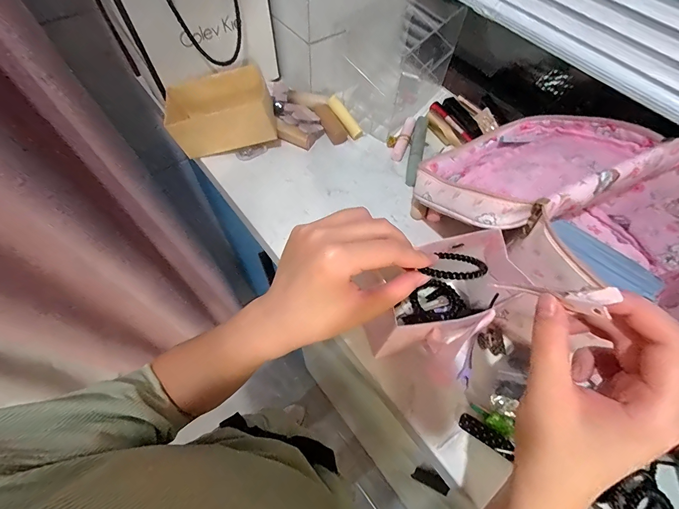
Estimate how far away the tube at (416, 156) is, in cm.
47.3
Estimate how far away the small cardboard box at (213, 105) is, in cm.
44.8
